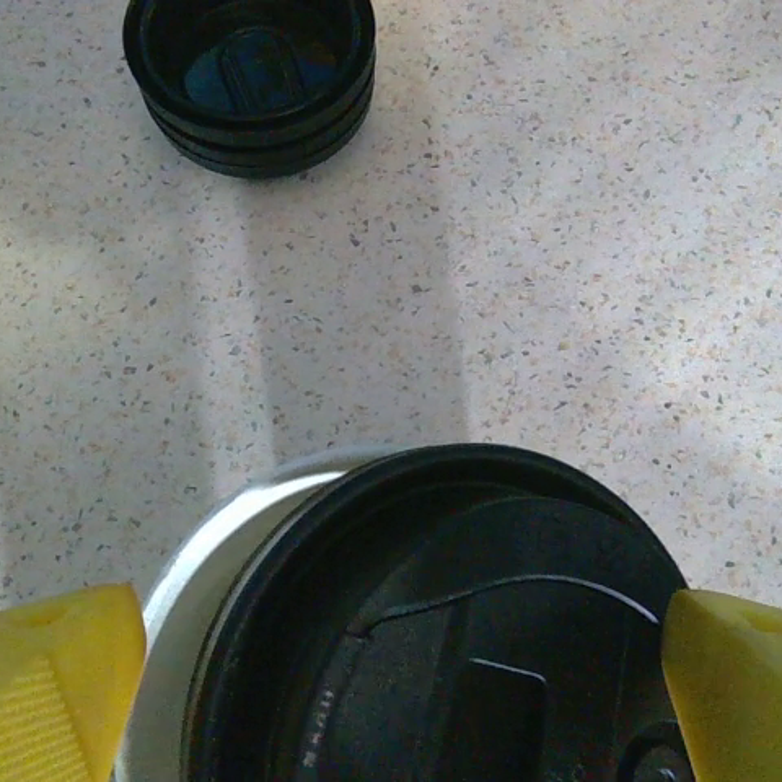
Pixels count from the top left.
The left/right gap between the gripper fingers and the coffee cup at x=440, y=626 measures 0.6cm right.
